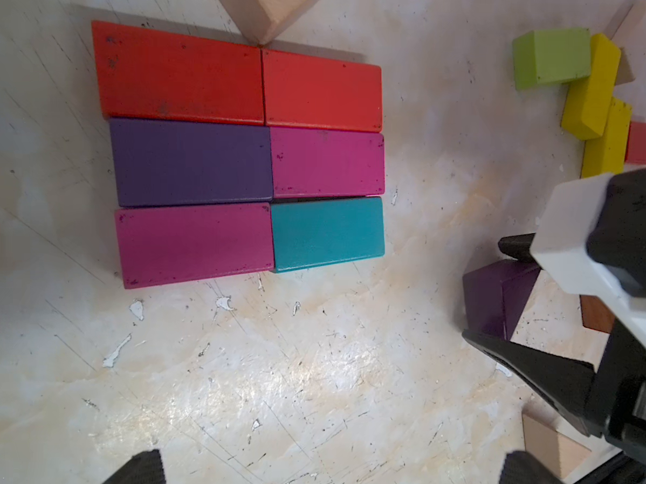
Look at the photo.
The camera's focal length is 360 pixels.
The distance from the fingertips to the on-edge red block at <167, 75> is 5 in.
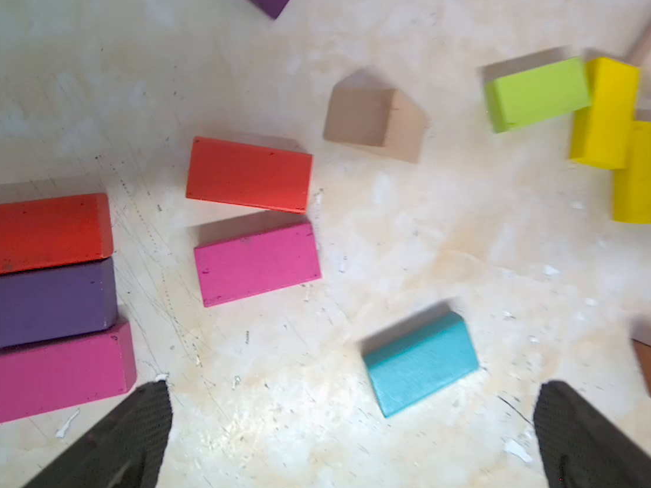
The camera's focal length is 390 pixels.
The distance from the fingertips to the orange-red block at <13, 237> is 7 in.
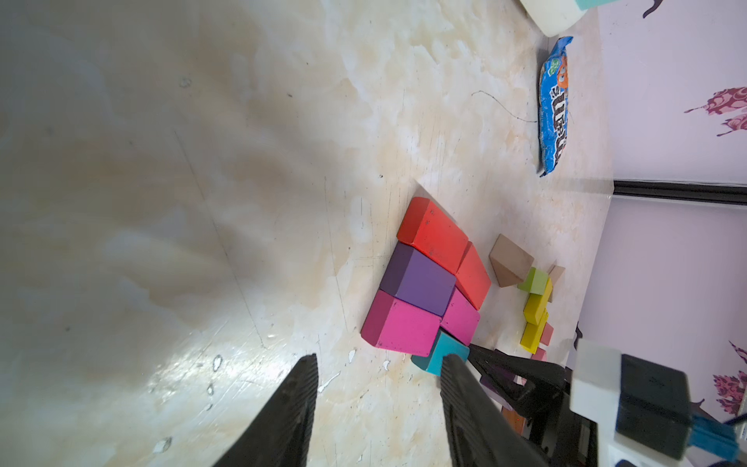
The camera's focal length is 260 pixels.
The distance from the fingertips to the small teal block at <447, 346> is 5 in.
